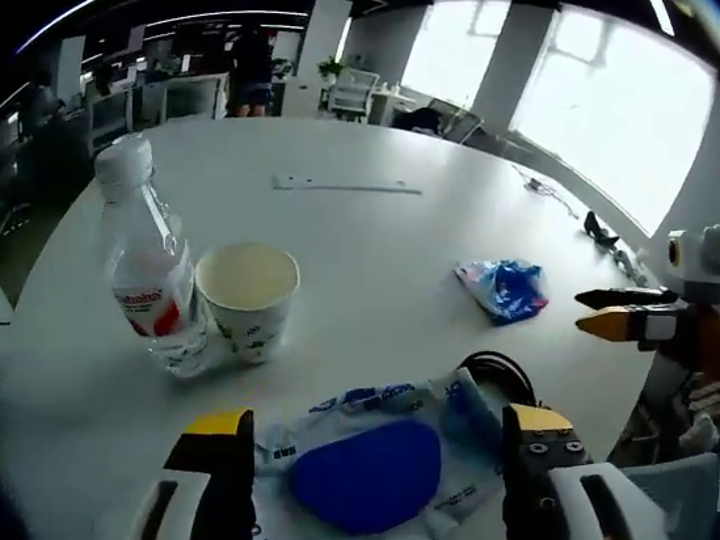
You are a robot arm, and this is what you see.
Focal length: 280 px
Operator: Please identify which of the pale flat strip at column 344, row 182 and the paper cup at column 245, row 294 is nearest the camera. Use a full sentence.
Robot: In the comparison between the pale flat strip at column 344, row 182 and the paper cup at column 245, row 294, the closer to the camera is the paper cup.
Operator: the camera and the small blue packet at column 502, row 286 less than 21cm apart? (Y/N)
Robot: N
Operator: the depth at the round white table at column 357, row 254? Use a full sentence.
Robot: From where the picture was taken, the round white table at column 357, row 254 is about 34.7cm away.
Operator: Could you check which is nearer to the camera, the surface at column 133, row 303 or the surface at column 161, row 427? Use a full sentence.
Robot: Comparing the surface at column 133, row 303 and the surface at column 161, row 427, the smaller distance from the camera belongs to the surface at column 133, row 303.
